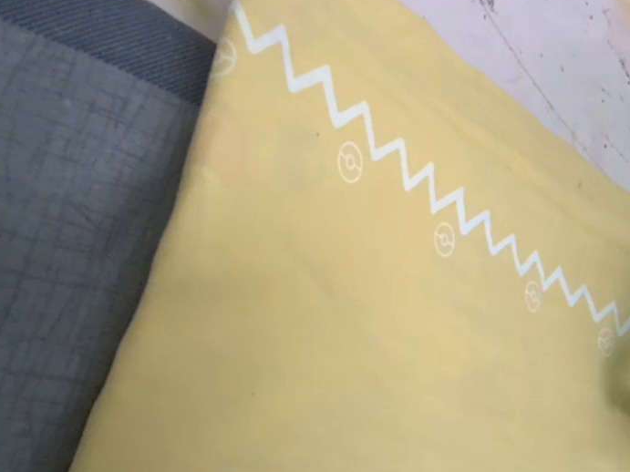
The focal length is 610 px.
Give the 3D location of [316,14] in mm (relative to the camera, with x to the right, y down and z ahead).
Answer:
(1, -60, 180)

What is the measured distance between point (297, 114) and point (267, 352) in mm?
62

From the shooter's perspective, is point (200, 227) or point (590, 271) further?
point (590, 271)

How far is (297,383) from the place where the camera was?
16.8 cm

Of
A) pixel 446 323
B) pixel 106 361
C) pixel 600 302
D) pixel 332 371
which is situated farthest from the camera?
pixel 600 302

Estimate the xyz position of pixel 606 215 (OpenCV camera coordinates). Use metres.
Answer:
(0.132, -0.008, 0.274)

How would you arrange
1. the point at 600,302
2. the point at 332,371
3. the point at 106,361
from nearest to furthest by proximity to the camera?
the point at 106,361
the point at 332,371
the point at 600,302

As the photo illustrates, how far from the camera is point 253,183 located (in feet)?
0.530

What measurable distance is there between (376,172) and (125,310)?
0.084m

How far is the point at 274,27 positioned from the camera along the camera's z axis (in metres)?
0.168

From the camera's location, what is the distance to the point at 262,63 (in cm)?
16.4

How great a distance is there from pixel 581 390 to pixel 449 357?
0.073m

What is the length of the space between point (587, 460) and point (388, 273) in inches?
4.66

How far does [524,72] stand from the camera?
0.281m

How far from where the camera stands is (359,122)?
0.612 ft

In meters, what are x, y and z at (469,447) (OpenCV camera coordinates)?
(0.053, 0.068, 0.205)

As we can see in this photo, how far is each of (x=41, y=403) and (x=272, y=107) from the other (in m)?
0.088

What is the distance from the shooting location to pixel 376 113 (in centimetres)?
19.2

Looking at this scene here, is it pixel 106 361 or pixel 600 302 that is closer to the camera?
pixel 106 361

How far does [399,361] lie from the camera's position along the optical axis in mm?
193

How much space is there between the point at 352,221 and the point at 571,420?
125 mm

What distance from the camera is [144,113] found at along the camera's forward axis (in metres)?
0.160
